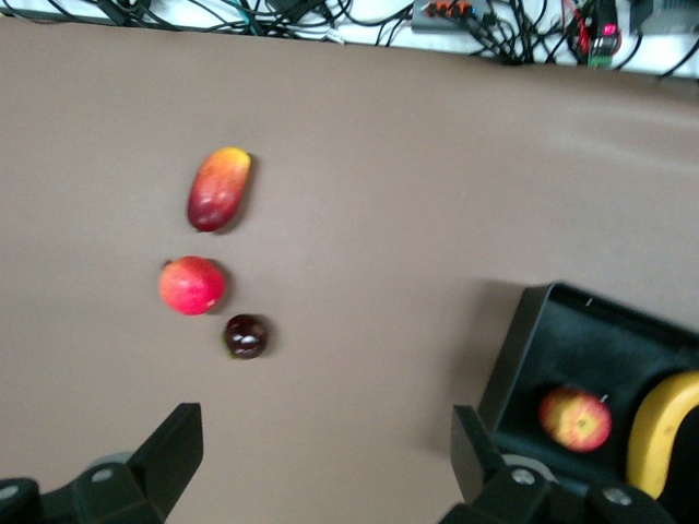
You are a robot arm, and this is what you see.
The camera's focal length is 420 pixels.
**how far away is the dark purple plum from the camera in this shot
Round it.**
55 cm

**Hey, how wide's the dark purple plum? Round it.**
6 cm

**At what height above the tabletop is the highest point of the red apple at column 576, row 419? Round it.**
7 cm

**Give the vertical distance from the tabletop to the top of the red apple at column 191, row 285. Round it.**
7 cm

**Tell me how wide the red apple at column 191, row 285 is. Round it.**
8 cm

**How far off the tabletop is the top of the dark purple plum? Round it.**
5 cm

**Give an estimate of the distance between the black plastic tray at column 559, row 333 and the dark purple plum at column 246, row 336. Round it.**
42 cm

